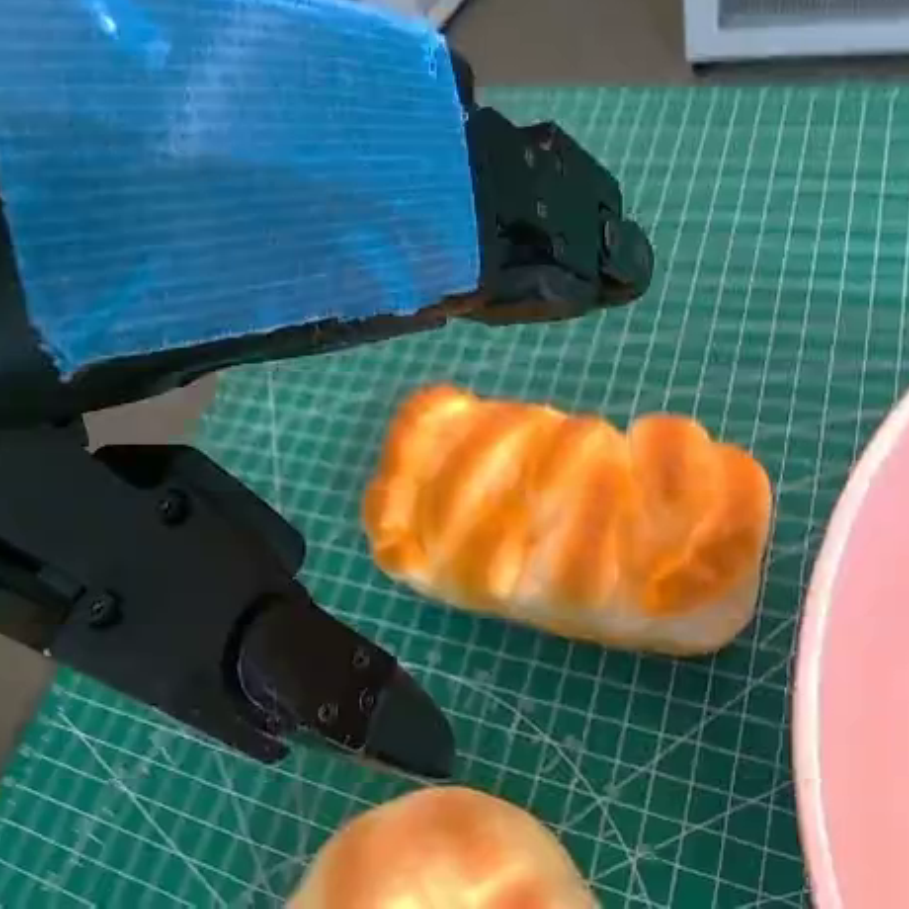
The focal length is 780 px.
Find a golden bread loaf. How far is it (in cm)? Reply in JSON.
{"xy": [572, 518], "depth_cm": 19.4}
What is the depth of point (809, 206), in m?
0.28
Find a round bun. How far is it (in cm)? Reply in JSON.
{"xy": [435, 862], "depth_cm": 15.9}
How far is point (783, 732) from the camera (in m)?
0.20
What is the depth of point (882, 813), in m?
0.14
